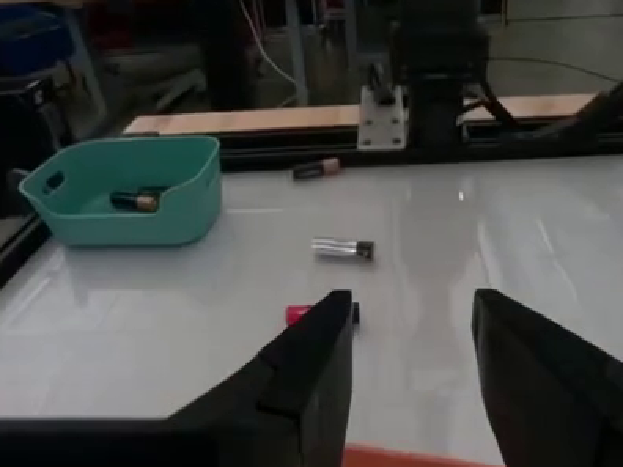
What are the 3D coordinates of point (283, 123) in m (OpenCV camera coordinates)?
(-0.033, -0.138, 0.641)

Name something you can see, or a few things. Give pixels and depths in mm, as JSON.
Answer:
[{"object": "teal tray", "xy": [125, 195], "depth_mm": 509}]

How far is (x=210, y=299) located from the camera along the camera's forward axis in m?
0.382

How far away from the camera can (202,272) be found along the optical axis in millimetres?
409

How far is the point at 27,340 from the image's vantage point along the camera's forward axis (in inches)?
14.61

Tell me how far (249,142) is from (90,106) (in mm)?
2941

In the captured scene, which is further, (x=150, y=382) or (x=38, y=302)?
(x=38, y=302)

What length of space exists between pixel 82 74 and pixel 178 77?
0.562 meters

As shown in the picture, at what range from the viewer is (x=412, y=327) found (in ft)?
1.082

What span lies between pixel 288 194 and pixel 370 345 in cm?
21.1

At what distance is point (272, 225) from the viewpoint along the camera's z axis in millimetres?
452

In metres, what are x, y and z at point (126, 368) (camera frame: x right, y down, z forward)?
(-0.116, 0.085, 0.335)

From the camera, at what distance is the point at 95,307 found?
0.391 meters

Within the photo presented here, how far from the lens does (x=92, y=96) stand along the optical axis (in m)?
3.167

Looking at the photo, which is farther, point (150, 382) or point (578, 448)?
point (150, 382)

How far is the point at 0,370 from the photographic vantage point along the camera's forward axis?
0.350m

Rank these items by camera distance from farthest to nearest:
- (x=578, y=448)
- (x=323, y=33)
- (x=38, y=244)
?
1. (x=323, y=33)
2. (x=38, y=244)
3. (x=578, y=448)

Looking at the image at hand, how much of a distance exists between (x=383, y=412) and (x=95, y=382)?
0.588ft
